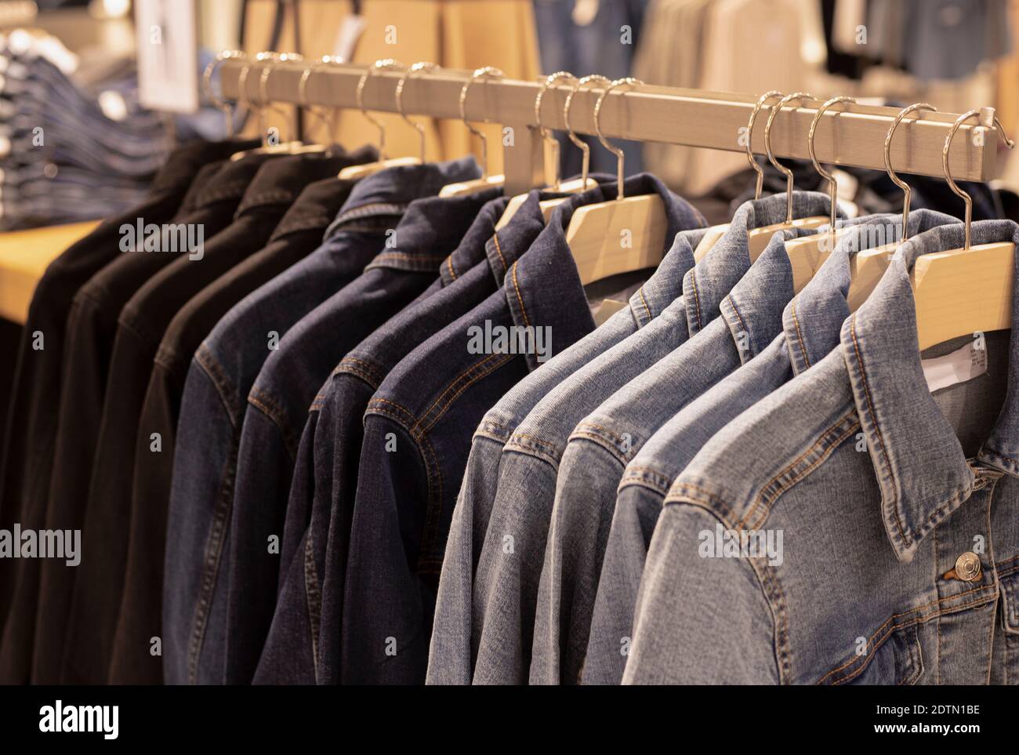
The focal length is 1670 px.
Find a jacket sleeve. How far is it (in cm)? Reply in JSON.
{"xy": [700, 611], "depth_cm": 115.9}
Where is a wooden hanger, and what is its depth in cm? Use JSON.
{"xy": [618, 223], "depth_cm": 146.6}
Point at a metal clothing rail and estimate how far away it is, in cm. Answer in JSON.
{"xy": [636, 121], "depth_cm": 144.2}
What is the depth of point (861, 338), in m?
1.198
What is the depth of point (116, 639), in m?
1.585
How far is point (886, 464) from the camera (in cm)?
121.4
